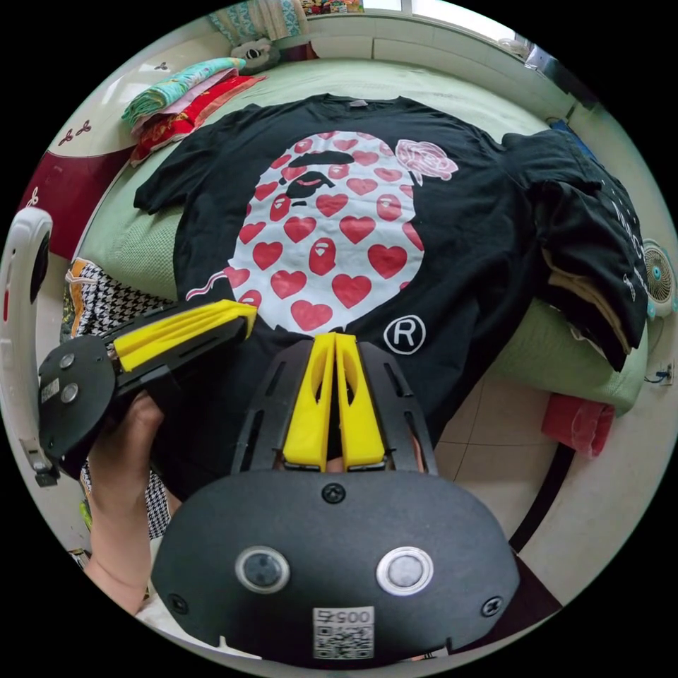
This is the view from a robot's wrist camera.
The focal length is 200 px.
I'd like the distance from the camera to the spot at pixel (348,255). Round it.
around 20 centimeters
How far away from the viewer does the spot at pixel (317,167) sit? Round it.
around 23 centimeters
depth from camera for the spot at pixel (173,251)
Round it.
around 25 centimeters
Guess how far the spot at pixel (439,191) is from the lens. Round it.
around 20 centimeters
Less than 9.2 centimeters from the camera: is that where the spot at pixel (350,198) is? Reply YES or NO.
NO
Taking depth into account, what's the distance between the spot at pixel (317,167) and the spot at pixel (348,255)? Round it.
around 18 centimeters
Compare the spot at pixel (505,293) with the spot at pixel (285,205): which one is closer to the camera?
the spot at pixel (505,293)
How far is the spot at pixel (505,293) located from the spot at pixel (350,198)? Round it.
around 22 centimeters
